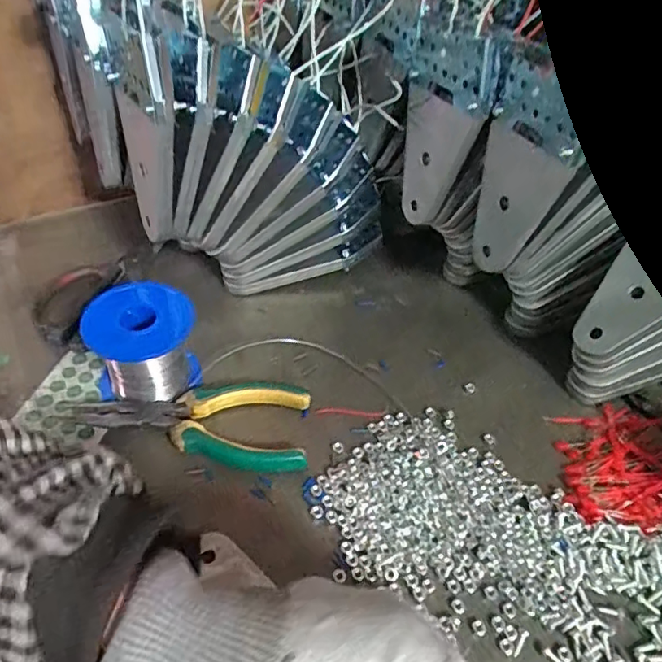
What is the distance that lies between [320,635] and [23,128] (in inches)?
18.30

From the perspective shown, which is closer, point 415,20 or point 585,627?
point 585,627

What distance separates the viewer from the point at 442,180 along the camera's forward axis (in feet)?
1.285

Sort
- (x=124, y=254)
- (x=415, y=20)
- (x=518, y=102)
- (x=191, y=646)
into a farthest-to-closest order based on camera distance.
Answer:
1. (x=124, y=254)
2. (x=415, y=20)
3. (x=518, y=102)
4. (x=191, y=646)

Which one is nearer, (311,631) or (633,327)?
(311,631)

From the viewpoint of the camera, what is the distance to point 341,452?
0.363 meters

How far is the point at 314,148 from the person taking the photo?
377 mm

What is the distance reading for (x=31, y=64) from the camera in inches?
17.29

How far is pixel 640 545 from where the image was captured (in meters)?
0.334

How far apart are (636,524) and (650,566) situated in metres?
0.026

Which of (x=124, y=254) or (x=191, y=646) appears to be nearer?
(x=191, y=646)

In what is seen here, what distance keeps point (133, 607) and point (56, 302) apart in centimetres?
30.1

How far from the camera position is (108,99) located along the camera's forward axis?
353 millimetres

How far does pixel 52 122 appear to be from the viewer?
1.566ft

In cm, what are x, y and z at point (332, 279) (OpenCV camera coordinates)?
(0.1, -4.3, 47.3)

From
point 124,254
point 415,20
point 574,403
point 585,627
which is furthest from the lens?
point 124,254

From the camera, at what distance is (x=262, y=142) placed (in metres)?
0.356

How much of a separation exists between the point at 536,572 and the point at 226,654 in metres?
0.209

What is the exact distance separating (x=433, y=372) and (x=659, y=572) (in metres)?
0.184

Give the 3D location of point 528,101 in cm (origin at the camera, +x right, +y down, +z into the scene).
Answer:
(11.6, -13.5, 33.1)

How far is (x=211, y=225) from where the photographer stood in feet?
1.268

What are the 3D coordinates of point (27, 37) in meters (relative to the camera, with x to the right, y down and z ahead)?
(-0.227, -0.220, 0.422)

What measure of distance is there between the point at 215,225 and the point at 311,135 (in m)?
0.089
